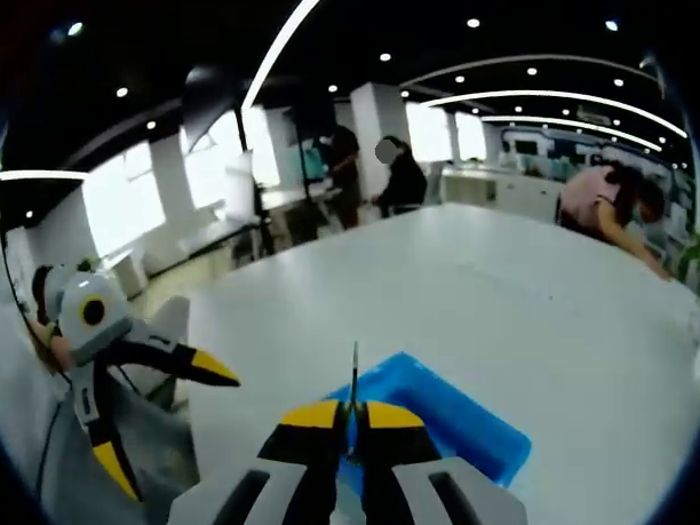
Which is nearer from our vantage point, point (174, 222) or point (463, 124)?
point (174, 222)

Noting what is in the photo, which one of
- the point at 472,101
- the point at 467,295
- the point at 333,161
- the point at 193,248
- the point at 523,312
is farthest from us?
the point at 472,101

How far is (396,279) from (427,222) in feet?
1.41

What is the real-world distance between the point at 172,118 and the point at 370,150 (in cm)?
333.4

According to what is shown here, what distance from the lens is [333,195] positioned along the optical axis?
2.28 metres

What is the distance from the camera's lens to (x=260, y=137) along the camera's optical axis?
3432 millimetres

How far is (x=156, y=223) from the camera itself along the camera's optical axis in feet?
9.93

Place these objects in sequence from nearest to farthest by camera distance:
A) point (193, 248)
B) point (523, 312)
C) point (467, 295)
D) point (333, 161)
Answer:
point (523, 312), point (467, 295), point (193, 248), point (333, 161)

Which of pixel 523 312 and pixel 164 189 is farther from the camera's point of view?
pixel 164 189

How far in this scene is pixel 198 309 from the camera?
1.630 feet

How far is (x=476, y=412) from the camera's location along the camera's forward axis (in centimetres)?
15.4

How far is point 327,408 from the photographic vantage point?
0.280ft

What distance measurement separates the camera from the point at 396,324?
1.185 feet

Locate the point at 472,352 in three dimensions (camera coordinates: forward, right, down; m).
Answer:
(0.277, 0.165, 0.117)

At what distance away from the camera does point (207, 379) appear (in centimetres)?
16.7

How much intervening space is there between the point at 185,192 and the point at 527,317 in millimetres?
4283

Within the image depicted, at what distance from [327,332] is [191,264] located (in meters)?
3.88

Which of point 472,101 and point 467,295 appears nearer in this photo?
point 467,295

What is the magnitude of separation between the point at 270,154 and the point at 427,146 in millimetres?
3012

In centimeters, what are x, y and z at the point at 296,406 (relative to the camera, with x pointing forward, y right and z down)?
(24.4, -6.3, 16.9)

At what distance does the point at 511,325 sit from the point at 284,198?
243.8cm

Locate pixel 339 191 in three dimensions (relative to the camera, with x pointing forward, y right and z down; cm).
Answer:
(235.3, -10.8, -71.1)

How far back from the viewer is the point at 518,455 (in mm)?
104
